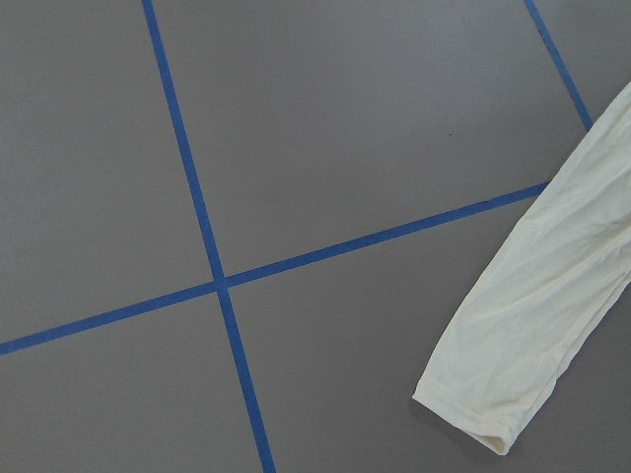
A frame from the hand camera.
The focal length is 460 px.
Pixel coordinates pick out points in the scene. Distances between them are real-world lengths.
the spot at column 343, row 97 to the spot at column 542, row 313 dist: 11.1 in.
camera distance difference the spot at column 592, row 114 vs the spot at column 228, row 406: 3.2 in.
depth at the spot at column 428, row 236: 17.1 in.
distance camera to the spot at column 88, row 195: 17.0 in.
distance from camera to the spot at column 542, row 313: 16.5 in.
the spot at column 428, row 236–the spot at column 228, row 406 distance: 9.3 in.
the spot at column 343, row 97 camera depth: 18.4 in.
